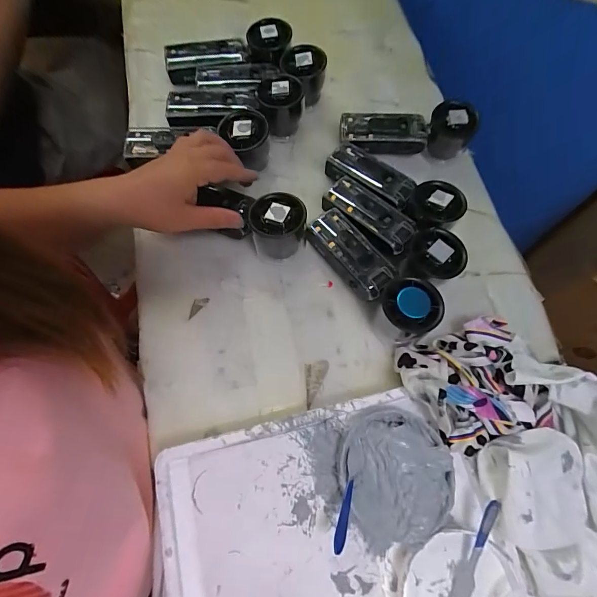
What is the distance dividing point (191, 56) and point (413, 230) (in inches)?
14.61

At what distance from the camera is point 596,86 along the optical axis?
88.4cm

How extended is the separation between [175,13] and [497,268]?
561 millimetres

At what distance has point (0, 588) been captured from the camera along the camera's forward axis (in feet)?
0.53

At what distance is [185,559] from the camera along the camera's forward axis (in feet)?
0.92

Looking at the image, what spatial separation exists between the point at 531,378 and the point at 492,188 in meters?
1.15

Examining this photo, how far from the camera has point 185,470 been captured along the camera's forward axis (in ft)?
1.00

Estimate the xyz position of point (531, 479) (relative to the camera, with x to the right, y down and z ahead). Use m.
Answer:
(0.189, 0.147, 0.295)

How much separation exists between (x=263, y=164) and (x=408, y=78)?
305mm

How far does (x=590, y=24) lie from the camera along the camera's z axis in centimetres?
69.8

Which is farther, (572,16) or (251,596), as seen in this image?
(572,16)

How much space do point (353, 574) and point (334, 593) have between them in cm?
1.9

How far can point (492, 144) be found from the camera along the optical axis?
106.9 cm

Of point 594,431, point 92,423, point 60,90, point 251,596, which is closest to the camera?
point 92,423

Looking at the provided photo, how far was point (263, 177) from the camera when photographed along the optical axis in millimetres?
466

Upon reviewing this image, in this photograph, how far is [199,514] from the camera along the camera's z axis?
29.5cm

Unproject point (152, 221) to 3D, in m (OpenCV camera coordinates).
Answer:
(-0.139, -0.074, 0.347)

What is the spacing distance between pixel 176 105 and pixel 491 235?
0.42 meters

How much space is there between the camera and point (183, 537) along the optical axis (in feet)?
0.94

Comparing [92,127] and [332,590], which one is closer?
[332,590]

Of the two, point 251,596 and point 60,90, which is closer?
point 251,596

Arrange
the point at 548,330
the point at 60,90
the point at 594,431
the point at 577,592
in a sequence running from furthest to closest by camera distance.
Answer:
1. the point at 60,90
2. the point at 548,330
3. the point at 594,431
4. the point at 577,592

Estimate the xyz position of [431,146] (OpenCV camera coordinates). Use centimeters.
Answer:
(17.6, -20.2, 48.0)
